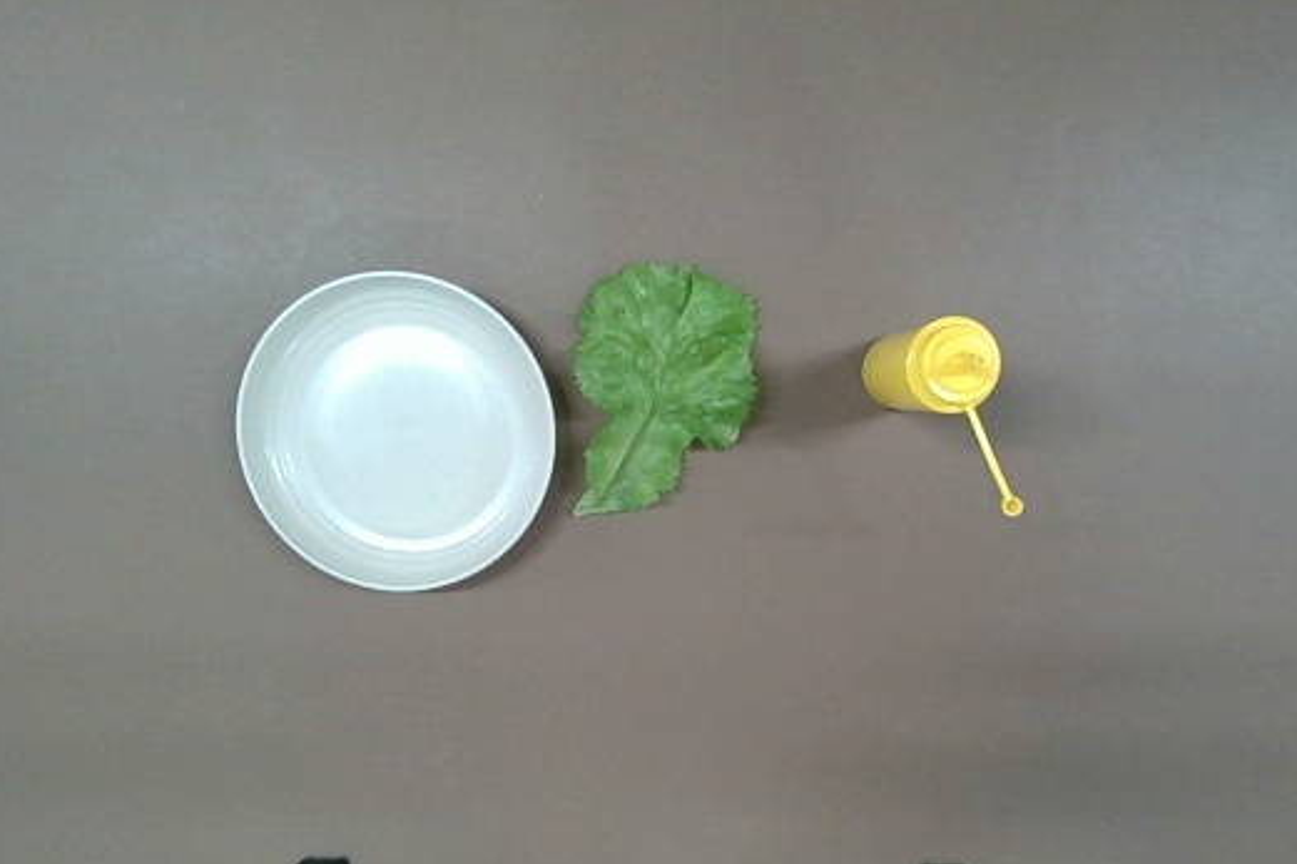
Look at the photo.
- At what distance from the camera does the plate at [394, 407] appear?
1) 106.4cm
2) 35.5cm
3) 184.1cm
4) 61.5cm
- 4)
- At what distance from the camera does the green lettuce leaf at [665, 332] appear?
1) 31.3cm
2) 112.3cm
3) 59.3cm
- 3)
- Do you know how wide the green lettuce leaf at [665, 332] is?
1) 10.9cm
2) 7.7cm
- 1)
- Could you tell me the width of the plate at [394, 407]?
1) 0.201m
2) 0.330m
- 1)
